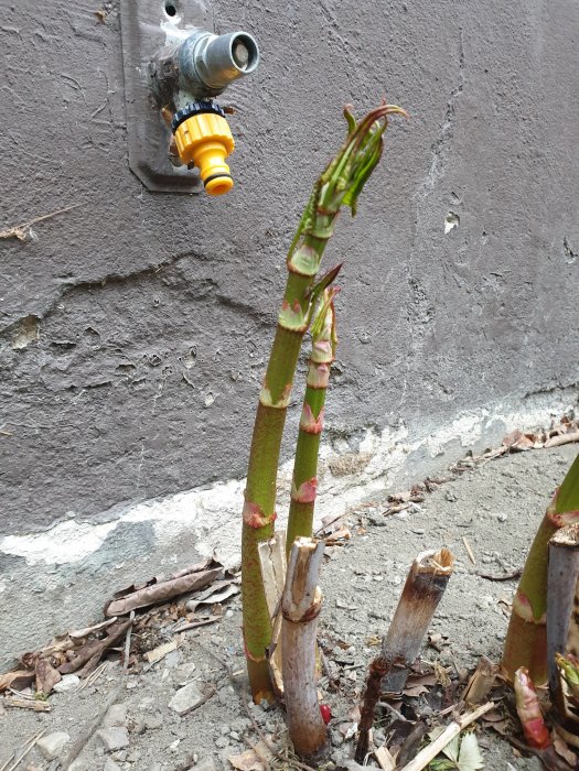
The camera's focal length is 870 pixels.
Quick one: depth of the metal pipe at (215,61) (cm)? Digits only.
53.8
110 cm — is the brown dried stalk at (303,648) closer than that to the camera? (Y/N)
Y
Does the black plastic ring at (195,111) lie farther from the camera than the spot at pixel (120,629)? (Y/N)
N
From the yellow hose connector at (206,149), how far is the metal pipe at (215,61) (cm)? Digits only.
5.3
What's the as-the-crow-flies distance from the brown dried stalk at (303,648) to the black plastic ring at (195,111) (cm)? Digits only.
33.4
